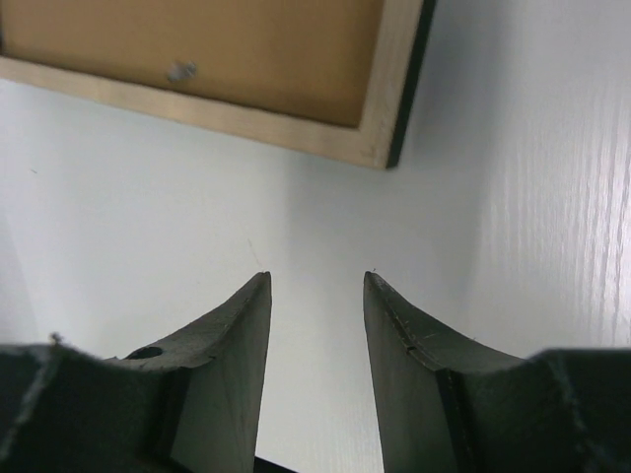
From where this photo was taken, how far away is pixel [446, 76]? Looks like 154 mm.
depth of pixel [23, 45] Looks like 274 mm.
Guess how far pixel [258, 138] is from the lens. Depth: 188 mm.
